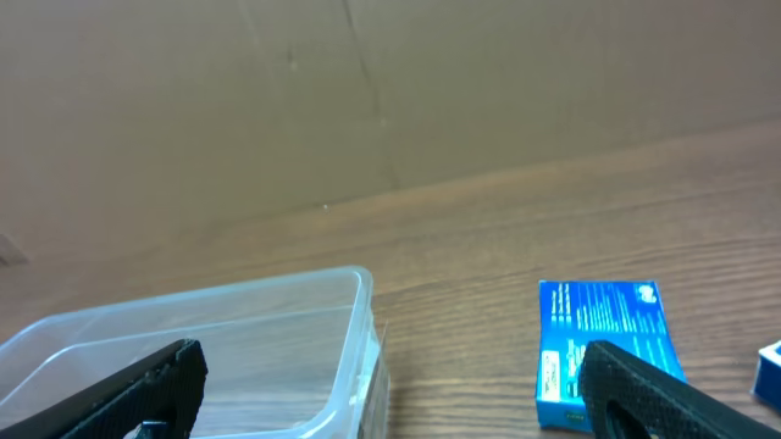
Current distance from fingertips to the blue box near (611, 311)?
9.6 inches.
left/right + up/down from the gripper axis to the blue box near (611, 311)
6.2 inches to the right and 4.1 inches down.
